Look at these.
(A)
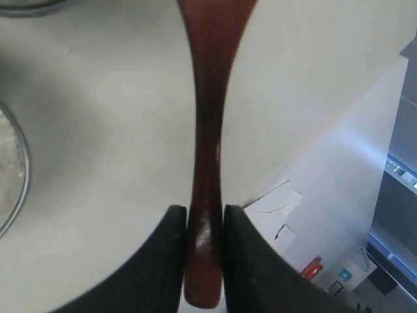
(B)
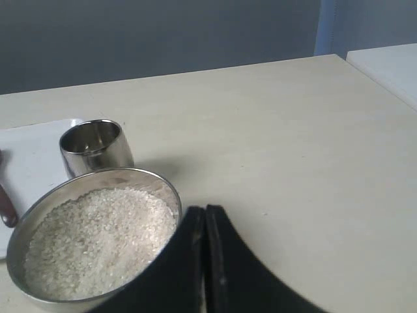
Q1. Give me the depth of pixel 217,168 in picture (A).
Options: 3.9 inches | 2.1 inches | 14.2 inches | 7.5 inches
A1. 3.9 inches

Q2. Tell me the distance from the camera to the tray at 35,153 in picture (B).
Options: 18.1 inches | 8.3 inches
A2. 18.1 inches

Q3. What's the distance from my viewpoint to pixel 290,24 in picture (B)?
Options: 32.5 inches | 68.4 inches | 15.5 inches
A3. 32.5 inches

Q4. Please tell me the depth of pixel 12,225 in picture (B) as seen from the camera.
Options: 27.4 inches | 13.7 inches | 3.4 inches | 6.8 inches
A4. 13.7 inches

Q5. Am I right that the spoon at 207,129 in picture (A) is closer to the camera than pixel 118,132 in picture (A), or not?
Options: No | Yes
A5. Yes

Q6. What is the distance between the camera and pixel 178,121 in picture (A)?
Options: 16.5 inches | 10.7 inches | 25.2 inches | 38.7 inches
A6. 10.7 inches

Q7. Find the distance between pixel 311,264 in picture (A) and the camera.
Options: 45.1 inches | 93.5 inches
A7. 45.1 inches

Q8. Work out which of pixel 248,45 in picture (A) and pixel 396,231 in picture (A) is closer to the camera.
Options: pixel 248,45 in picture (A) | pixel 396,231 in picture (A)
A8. pixel 248,45 in picture (A)

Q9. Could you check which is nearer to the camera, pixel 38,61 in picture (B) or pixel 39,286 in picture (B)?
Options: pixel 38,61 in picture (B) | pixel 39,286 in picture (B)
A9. pixel 39,286 in picture (B)

